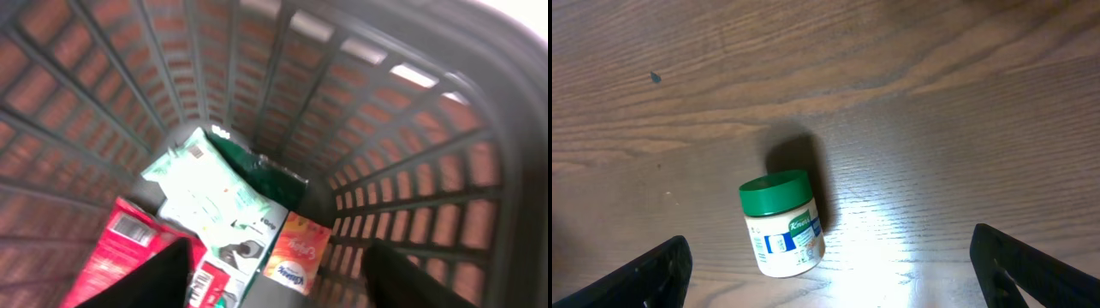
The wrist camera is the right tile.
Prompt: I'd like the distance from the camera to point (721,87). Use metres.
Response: Approximately 0.29 m.

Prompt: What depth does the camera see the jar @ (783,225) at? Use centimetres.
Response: About 23 cm.

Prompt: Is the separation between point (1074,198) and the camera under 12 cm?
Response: No

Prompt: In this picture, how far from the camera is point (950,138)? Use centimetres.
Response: It's about 24 cm away.

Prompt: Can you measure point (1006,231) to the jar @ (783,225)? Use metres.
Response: I'd say 0.20 m.

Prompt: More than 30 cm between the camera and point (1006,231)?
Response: No

